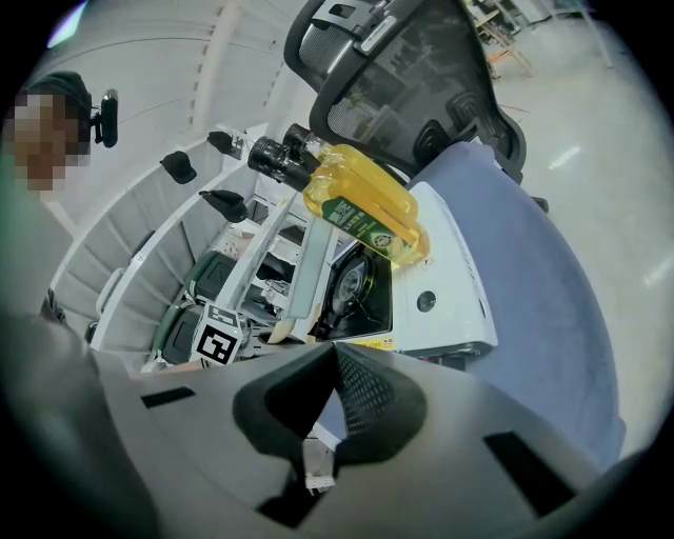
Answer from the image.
Q: Of the point at (271, 188) and the point at (210, 217), which lies nearer to the camera?
A: the point at (210, 217)
Q: Quick one: the point at (279, 332) nearer the lens than the point at (409, 161)? (Y/N)
A: Y
Q: Which sits in front relative to the camera, the point at (475, 358) or the point at (479, 221)?
A: the point at (475, 358)
Q: What distance separates the point at (420, 164) from the camera?
A: 43.7 centimetres
Q: Between the point at (210, 217) and the point at (271, 188), how far is it?
A: 84.0 centimetres
Q: How far are the point at (475, 358) and the point at (409, 161) from each other?
A: 53.3 centimetres
Q: Can you estimate how far the point at (279, 332) is from the point at (479, 221)?
A: 38.3 centimetres
